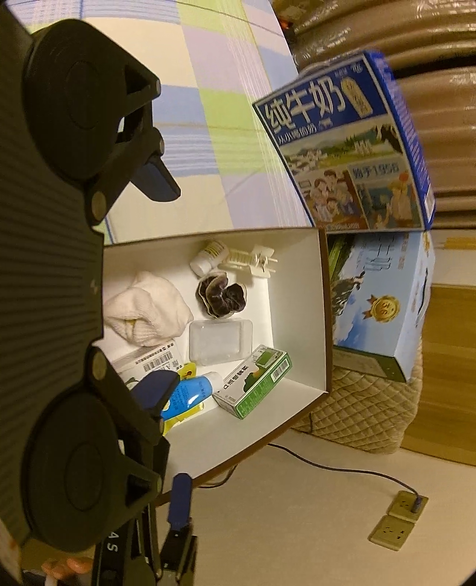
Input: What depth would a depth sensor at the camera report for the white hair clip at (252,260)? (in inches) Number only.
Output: 14.1
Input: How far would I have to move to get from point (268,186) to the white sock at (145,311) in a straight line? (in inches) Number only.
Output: 11.4
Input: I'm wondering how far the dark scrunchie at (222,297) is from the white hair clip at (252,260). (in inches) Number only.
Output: 2.5
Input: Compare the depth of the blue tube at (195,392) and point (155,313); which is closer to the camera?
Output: point (155,313)
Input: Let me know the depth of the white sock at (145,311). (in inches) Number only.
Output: 9.9
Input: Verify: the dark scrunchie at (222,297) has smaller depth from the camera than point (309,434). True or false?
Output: True
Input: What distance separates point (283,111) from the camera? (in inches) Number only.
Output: 14.5
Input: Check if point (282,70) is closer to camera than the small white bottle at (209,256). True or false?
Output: False
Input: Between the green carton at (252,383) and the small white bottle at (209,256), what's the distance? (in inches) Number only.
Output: 7.0
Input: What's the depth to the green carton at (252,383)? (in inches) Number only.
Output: 14.1
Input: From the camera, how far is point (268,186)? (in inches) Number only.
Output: 16.8
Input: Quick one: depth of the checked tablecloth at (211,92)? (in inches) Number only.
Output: 13.5
